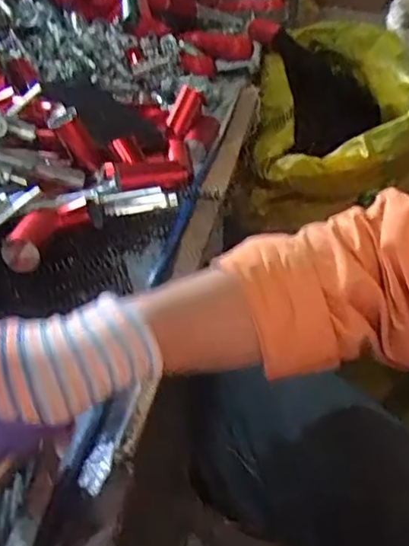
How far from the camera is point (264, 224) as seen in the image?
761 millimetres

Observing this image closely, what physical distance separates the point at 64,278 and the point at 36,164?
0.147 meters

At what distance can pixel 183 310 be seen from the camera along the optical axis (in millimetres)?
331

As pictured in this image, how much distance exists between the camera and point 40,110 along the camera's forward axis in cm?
62.6

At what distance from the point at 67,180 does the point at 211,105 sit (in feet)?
0.834

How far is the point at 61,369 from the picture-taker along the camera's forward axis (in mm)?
296

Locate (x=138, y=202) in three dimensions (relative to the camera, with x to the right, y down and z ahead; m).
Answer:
(-0.062, -0.067, 0.556)

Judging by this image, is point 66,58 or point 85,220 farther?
point 66,58

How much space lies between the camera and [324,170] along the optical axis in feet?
2.233

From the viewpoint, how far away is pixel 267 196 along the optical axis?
74.9cm

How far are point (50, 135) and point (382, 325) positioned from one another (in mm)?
402

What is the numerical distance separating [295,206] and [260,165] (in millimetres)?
75

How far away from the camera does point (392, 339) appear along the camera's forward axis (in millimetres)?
363

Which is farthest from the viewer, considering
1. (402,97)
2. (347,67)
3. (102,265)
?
(347,67)

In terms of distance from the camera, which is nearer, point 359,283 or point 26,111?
point 359,283

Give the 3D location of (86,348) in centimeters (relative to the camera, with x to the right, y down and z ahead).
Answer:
(-5.9, 3.8, 29.8)

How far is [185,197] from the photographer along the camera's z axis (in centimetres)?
58.6

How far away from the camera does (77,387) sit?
0.980ft

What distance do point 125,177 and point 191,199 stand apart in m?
0.072

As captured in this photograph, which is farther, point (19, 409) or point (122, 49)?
point (122, 49)

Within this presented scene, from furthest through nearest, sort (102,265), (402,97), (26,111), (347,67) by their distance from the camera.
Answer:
(347,67) → (402,97) → (26,111) → (102,265)

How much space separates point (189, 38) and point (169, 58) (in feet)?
0.400

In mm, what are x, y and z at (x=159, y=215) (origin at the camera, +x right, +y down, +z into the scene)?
(-43, -54, 561)
